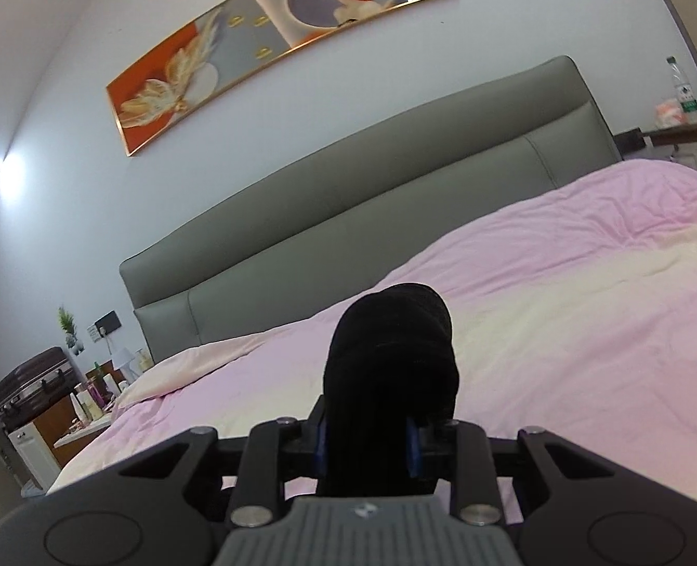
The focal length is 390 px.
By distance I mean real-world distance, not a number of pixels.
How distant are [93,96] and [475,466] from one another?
2188mm

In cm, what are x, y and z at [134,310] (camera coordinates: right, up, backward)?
(-94.8, -10.5, -153.2)

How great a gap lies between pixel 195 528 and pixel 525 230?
2.798ft

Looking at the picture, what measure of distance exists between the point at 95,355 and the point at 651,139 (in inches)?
109.93

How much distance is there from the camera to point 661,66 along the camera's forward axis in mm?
1087

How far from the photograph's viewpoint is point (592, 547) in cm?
4.1

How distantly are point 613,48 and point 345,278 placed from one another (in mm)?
1490

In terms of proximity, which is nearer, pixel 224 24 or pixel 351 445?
pixel 351 445

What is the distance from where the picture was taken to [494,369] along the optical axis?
1.471 ft

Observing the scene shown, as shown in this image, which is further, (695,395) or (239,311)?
(239,311)

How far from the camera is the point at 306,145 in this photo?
141.0 cm

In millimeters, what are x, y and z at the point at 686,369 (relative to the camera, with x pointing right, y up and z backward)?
(321, -76, -257)

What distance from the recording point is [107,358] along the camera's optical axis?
177.6cm

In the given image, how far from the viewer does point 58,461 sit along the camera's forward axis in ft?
4.75

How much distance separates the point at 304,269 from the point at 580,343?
38.75 inches

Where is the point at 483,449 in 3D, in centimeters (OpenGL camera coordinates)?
(2.9, -3.6, -7.6)

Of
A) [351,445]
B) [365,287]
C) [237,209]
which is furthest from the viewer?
[237,209]

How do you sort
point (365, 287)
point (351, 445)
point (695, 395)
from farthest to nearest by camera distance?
1. point (365, 287)
2. point (695, 395)
3. point (351, 445)

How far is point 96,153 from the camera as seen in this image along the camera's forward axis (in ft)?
5.09

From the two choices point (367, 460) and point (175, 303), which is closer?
point (367, 460)

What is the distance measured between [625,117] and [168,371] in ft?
6.25

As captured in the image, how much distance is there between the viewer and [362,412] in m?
0.11

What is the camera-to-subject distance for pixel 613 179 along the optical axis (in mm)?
753
